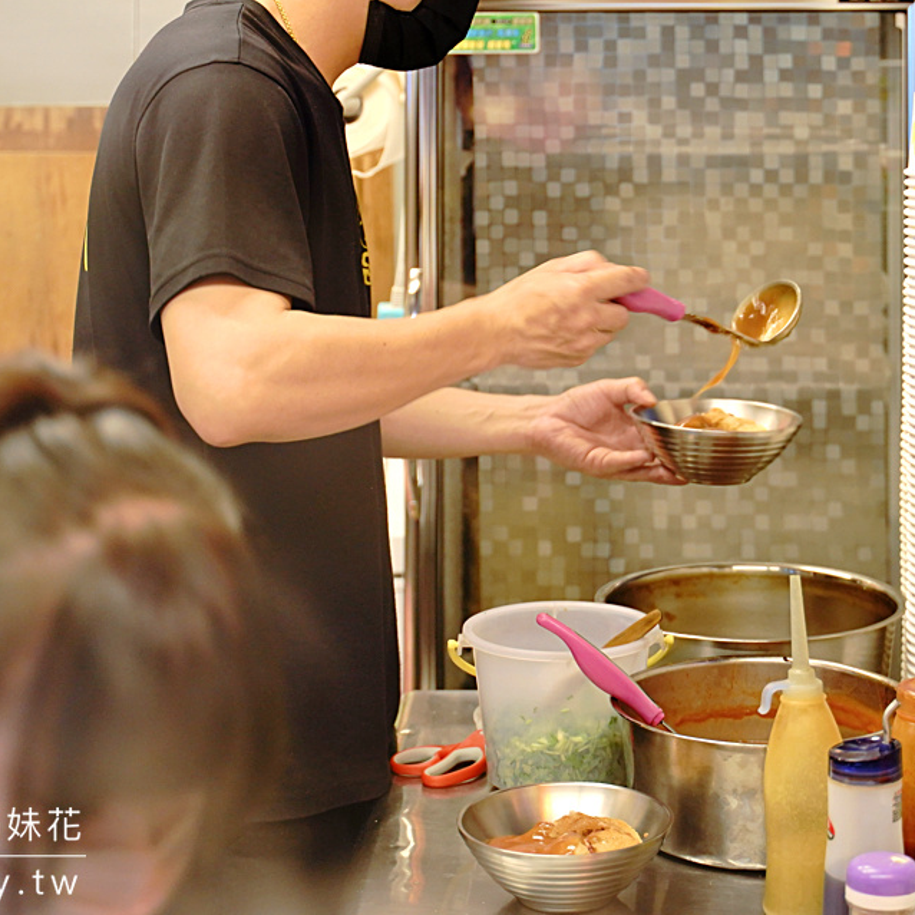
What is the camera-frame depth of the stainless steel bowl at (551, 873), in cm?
113.4
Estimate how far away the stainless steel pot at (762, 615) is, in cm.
179.6
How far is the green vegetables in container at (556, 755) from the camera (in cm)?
132.8
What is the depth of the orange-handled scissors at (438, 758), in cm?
148.1
